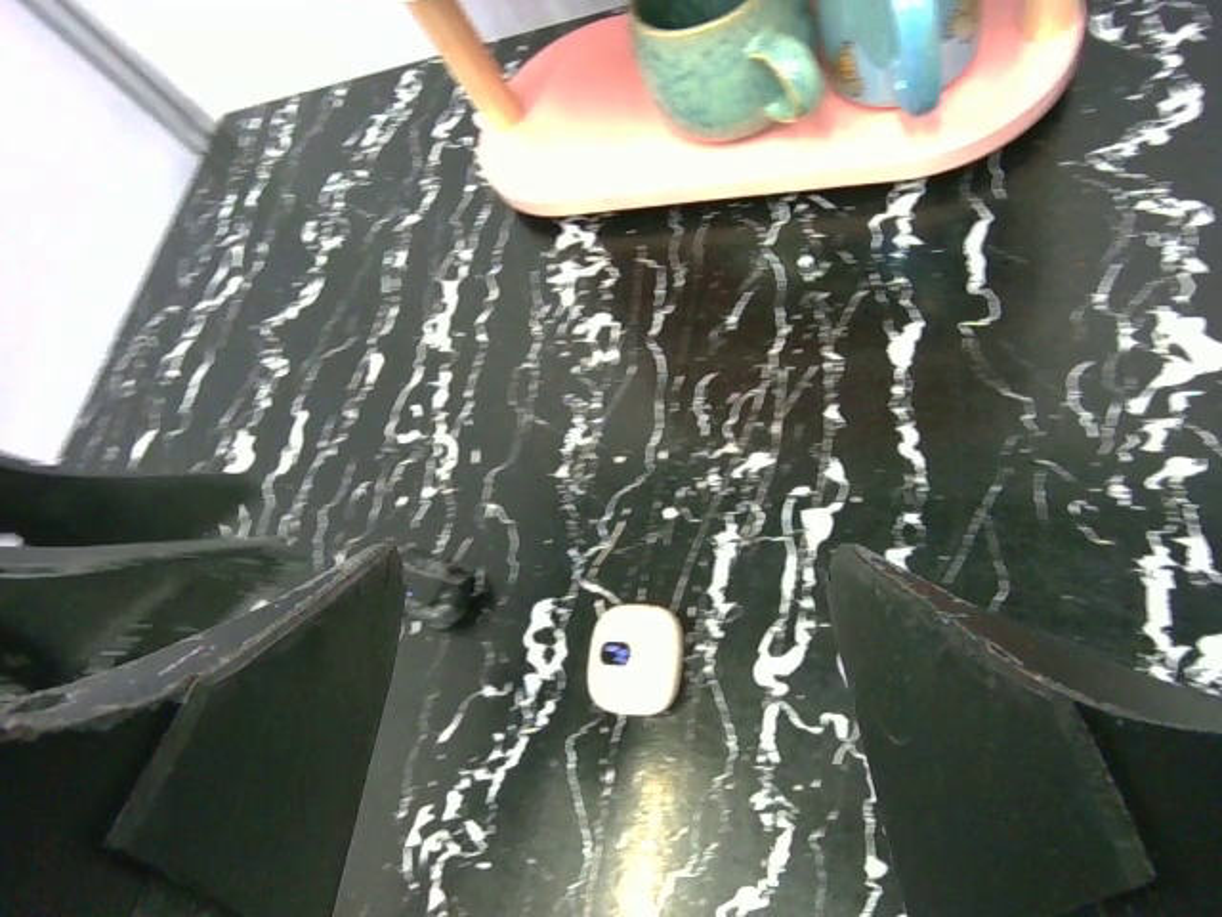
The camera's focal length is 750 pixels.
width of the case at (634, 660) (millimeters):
48
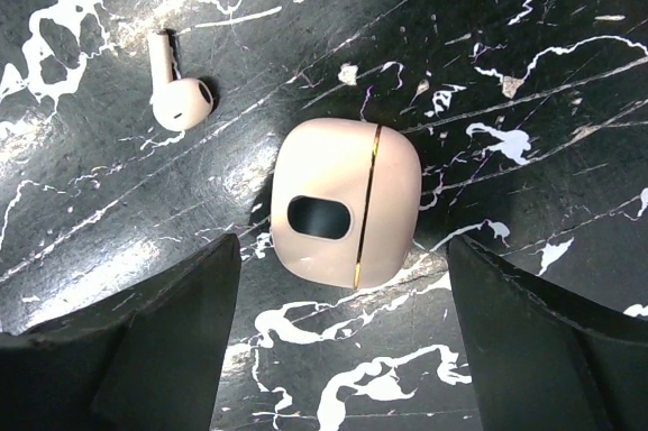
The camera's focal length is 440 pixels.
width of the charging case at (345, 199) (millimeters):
44
